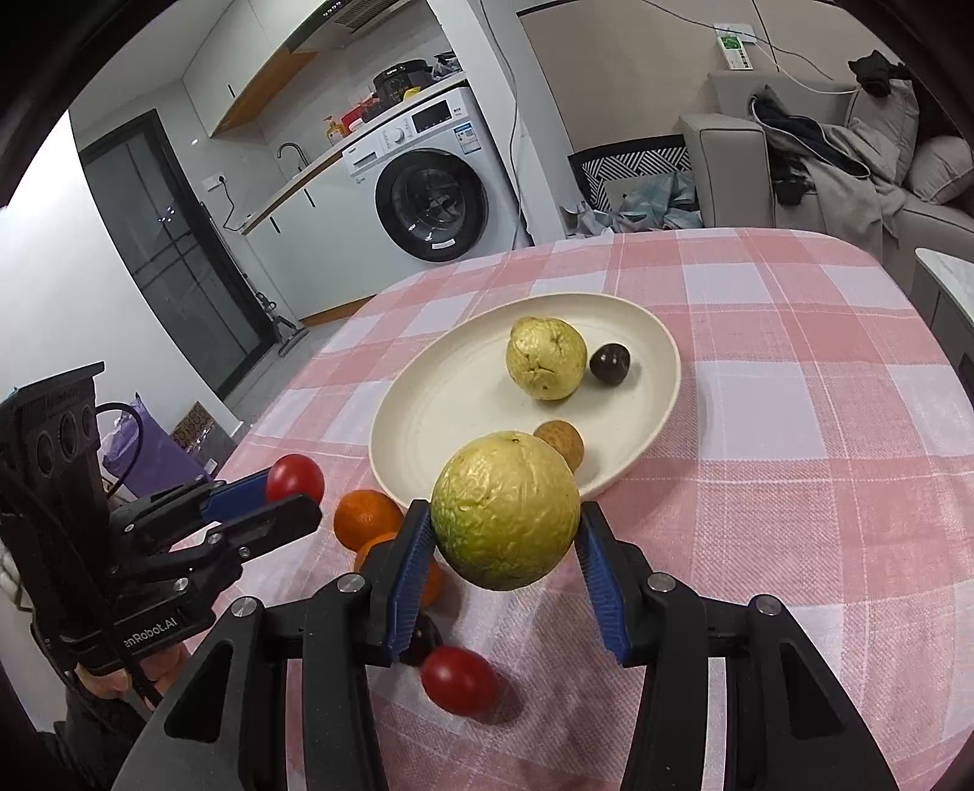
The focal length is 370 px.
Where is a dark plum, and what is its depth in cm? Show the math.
Pixel: (609, 364)
Edges: (594, 353), (627, 373)
Size in pixels = sqrt((627 - 594)^2 + (373 - 353)^2) = 39 px
True size ≈ 2.3 cm
Distance from the camera = focal length * true size / size in pixels = 370 * 2.3 / 39 = 21.8 cm
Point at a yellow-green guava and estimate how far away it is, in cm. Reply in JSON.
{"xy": [506, 508], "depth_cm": 9.6}
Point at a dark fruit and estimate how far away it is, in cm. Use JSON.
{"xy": [423, 639], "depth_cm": 13.0}
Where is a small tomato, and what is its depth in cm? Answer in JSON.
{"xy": [457, 679], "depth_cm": 11.0}
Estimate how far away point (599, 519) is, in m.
0.10
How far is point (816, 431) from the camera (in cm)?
14.4
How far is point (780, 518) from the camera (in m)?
0.13
